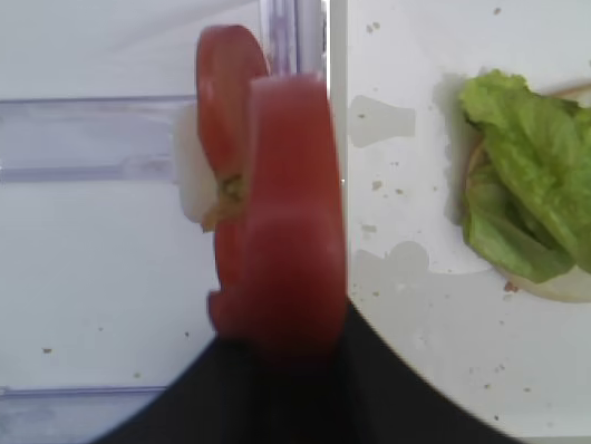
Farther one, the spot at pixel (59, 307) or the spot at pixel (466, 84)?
The spot at pixel (59, 307)
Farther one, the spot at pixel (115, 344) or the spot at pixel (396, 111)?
The spot at pixel (115, 344)
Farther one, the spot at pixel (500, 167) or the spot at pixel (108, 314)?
The spot at pixel (108, 314)
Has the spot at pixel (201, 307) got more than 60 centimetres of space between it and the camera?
No
